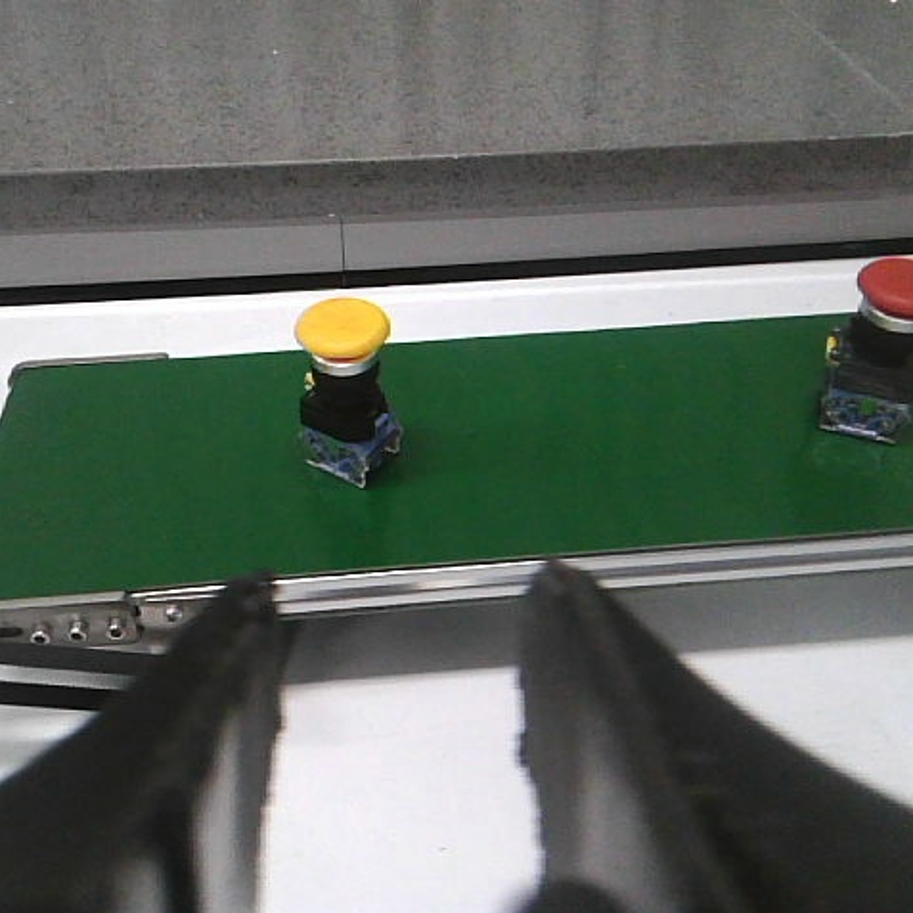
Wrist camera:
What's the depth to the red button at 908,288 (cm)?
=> Around 38.8 centimetres.
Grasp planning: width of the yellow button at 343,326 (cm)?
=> roughly 3.8 centimetres
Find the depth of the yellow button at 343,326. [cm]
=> I'd estimate 37.5 centimetres.
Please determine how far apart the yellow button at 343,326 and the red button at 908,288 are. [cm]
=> Somewhere around 23.2 centimetres.
